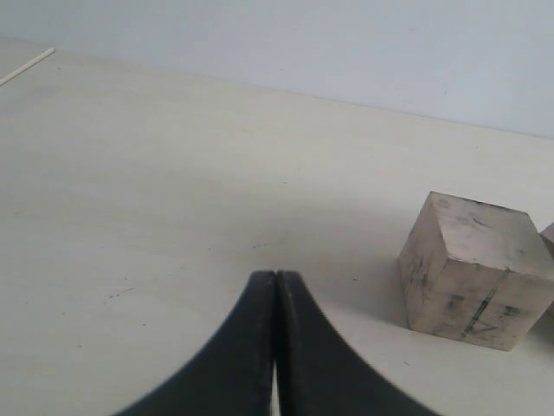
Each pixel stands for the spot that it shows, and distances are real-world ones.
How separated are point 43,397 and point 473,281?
0.278 metres

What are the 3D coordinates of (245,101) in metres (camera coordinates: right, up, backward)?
(-0.044, 0.126, -0.619)

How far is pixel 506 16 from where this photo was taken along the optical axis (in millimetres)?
572

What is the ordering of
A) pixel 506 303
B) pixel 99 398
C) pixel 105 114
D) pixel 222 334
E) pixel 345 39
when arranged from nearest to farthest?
pixel 222 334 → pixel 99 398 → pixel 506 303 → pixel 105 114 → pixel 345 39

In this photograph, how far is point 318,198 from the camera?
0.445 m

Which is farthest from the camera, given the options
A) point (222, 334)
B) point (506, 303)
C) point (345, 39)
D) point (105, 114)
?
point (345, 39)

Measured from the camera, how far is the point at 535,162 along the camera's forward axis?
588mm

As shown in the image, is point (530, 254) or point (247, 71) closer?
point (530, 254)

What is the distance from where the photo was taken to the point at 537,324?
350 millimetres

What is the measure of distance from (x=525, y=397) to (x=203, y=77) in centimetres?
56.5

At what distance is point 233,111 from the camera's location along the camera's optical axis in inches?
23.13

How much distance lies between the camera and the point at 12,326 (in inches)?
11.29

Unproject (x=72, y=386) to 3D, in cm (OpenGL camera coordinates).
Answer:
(-12.3, -11.9, -26.0)

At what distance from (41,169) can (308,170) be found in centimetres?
27.9

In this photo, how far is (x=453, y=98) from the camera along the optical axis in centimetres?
64.1

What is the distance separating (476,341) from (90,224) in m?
0.327

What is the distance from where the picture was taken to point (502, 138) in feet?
2.084

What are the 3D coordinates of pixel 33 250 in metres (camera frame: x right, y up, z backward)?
(-0.194, -0.049, -0.345)

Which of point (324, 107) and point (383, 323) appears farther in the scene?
point (324, 107)

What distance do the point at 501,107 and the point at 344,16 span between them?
273 mm

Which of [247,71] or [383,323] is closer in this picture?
[383,323]

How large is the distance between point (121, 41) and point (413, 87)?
451mm

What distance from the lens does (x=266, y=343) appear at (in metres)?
0.081
